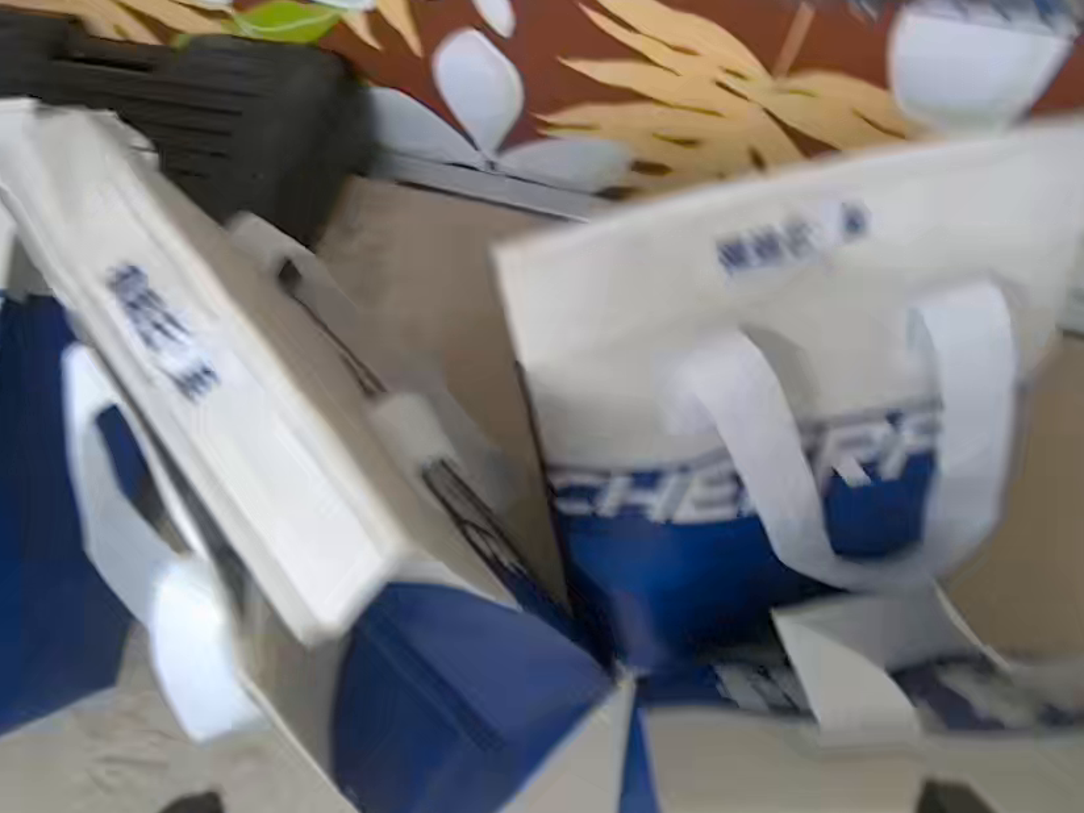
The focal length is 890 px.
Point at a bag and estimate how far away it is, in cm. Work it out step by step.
Position in the image: (818, 315)
Opposite edges: (545, 462), (1050, 341)
Span in the image = √((1050 - 545)² + (462 - 341)²) = 519 px
Real span ≈ 17.6 cm
Distance = focal length × real span / span in the image = 890 × 17.6 / 519 = 30.2 cm
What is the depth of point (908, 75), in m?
0.483
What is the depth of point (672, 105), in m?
0.557
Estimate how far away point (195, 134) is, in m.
0.579
